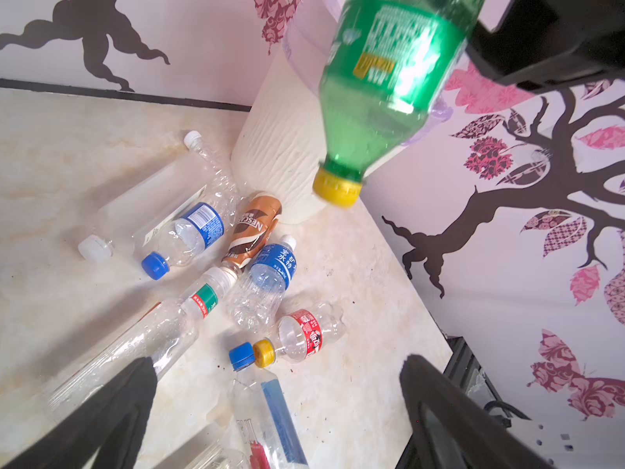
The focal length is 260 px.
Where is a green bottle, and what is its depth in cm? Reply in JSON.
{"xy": [398, 44], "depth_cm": 11.5}
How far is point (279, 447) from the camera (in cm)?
29.8
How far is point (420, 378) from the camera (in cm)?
8.4
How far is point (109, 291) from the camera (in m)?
0.32
